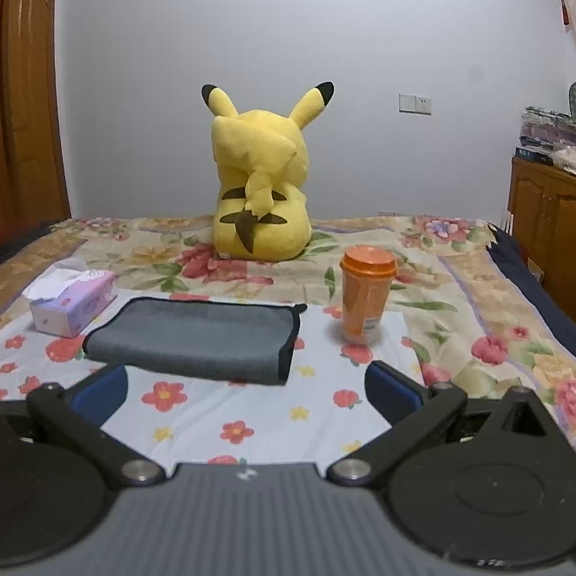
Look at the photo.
- When the orange cup is spotted after the yellow plush toy during a straight side-to-side glance across the photo, toward which side, right or left, is the glance moving?
- right
- For the orange cup and the yellow plush toy to be equally far from the camera by moving only the yellow plush toy, should the yellow plush toy go toward the camera or away from the camera?
- toward the camera
- If the true camera distance of the yellow plush toy were mistakenly recorded as the distance of the orange cup, would the recorded value for the orange cup be too high or too low?
- too high
- If a tool sweeps the yellow plush toy leftward in the camera image, does the yellow plush toy get closer to the orange cup?
- no
- Which vertical rule-of-thirds line is the tissue box at (64, 315) nearer to: left or right?
- left
- Someone sees this photo reflected in a mirror. Which half, left or right, should they look at to find the tissue box at (64, 315)?
- right
